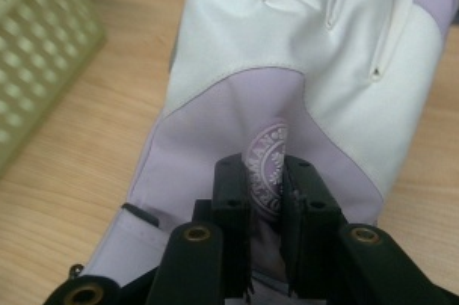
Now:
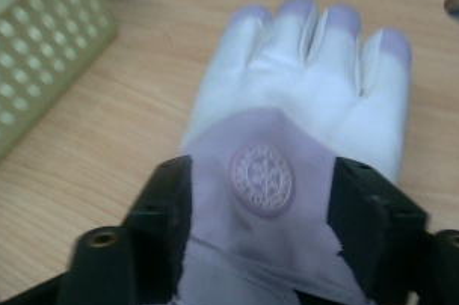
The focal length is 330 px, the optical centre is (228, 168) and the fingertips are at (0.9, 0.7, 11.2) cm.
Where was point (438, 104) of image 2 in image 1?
[432, 102]
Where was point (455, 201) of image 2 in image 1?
[457, 193]
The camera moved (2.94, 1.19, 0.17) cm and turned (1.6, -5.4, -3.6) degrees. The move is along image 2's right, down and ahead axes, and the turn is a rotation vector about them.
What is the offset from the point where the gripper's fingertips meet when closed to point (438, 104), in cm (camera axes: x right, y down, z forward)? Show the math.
Same point in image 1: (432, 102)
Lens distortion: small
Corrected for the turn = (432, 102) rotated by (-1.6, 5.4, 3.6) degrees = (480, 122)
Parallax in x = 480 - 438 = 42 px
Pixels from centre = 480 - 228 = 252 px
Depth = (focal length * move right - pixels from centre * move ahead) / parallax = (330 * 2.94 - 252 * 0.17) / 42 = (970.2 - 42.84) / 42 = 927.36 / 42 = 22.1 cm
Right of the camera = (x - centre x) * depth / focal length = (438 - 228) * 22.1 / 330 = 14.1 cm
Down from the camera = (y - centre y) * depth / focal length = (104 - 168) * 22.1 / 330 = -4.3 cm
From the fingertips = (right, down, depth) - fingertips = (14.1, -4.3, 22.1) - (0.9, 0.7, 11.2) = (13.2, -5.0, 10.9) cm
If I closed now, would that point be between the fingertips? no
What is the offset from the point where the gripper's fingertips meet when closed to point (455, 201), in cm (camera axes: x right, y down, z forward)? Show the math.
Same point in image 1: (457, 193)
Lens distortion: small
Corrected for the turn = (457, 193) rotated by (-1.6, 5.4, 3.6) degrees = (505, 221)
Parallax in x = 505 - 455 = 50 px
Pixels from centre = 505 - 228 = 277 px
Depth = (focal length * move right - pixels from centre * move ahead) / parallax = (330 * 2.94 - 277 * 0.17) / 50 = (970.2 - 47.09) / 50 = 923.11 / 50 = 18.5 cm
Right of the camera = (x - centre x) * depth / focal length = (455 - 228) * 18.5 / 330 = 12.7 cm
Down from the camera = (y - centre y) * depth / focal length = (201 - 168) * 18.5 / 330 = 1.9 cm
From the fingertips = (right, down, depth) - fingertips = (12.7, 1.9, 18.5) - (0.9, 0.7, 11.2) = (11.8, 1.2, 7.3) cm
If I closed now, would that point be between the fingertips? no
